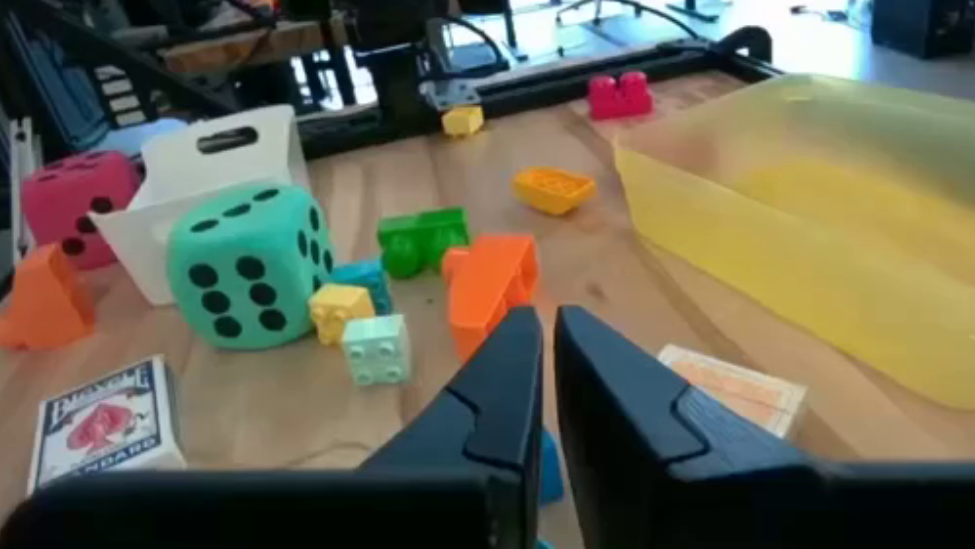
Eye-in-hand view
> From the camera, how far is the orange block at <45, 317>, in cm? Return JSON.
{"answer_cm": 43}
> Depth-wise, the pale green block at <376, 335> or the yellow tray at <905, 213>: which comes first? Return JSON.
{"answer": "pale green block"}
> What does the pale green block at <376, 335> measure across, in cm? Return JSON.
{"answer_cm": 3}
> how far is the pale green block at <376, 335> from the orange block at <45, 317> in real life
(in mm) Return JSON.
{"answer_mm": 262}
